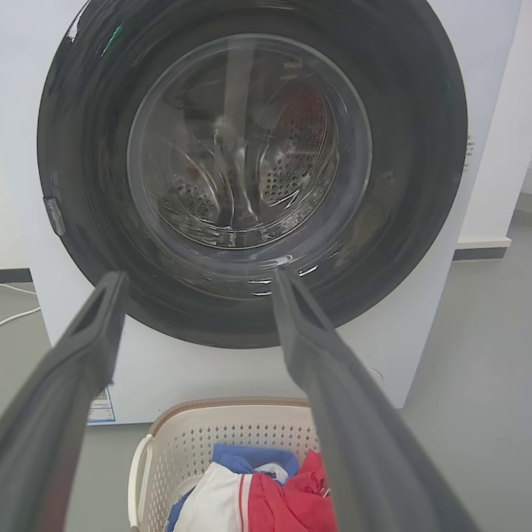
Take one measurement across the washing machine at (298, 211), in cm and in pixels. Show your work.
True size ~ 59.6 cm
Opposite edges: (16, 211), (464, 211)
Size in pixels = 464 - 16 = 448 px
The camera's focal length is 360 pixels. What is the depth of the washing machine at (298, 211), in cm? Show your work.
Depth = focal length * true size / size in pixels = 360 * 59.6 / 448 = 47.9 cm
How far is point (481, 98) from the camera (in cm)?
42.0
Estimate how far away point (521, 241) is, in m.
1.321
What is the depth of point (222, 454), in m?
0.520
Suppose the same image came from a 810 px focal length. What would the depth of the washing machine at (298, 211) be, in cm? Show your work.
Depth = focal length * true size / size in pixels = 810 * 59.6 / 448 = 107.8 cm
